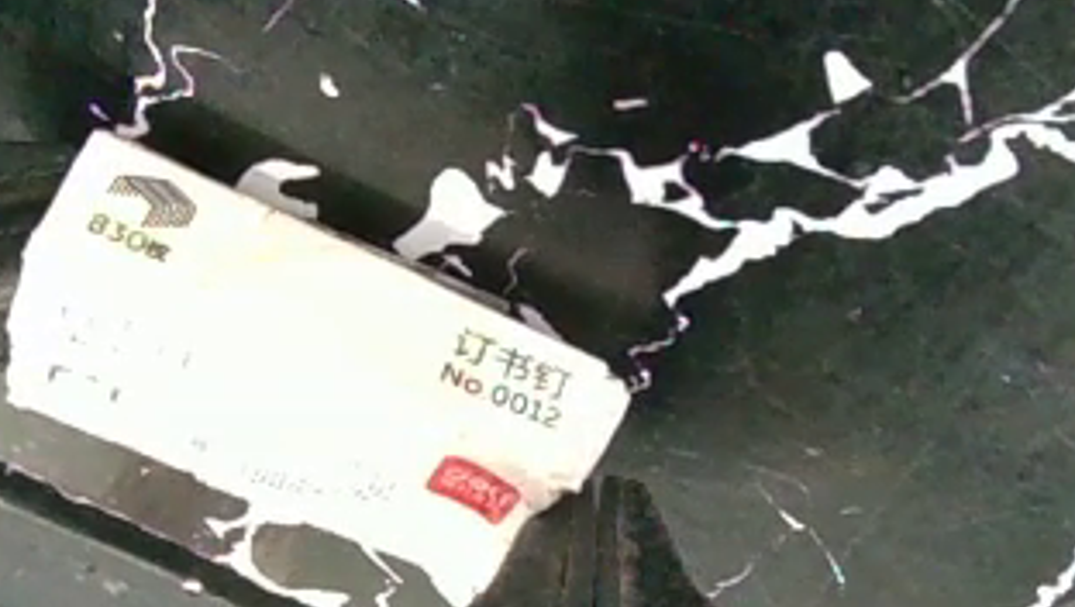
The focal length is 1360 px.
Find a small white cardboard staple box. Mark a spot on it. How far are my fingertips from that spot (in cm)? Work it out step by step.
Where the fingertips would meet: pixel (598, 510), depth ≈ 14.9 cm
Small white cardboard staple box: pixel (208, 332), depth ≈ 12.5 cm
Forward = object depth − fingertip depth = 12.5 − 14.9 = -2.4 cm
Right of the fingertips ≈ -3.6 cm
Down from the fingertips ≈ -2.0 cm
Total distance = √(forward² + right² + down²) = √((-2.4)² + (-3.6)² + (-2.0)²) = 4.8 cm
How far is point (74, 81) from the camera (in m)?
0.13
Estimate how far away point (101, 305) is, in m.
0.12
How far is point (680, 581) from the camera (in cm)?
11.2
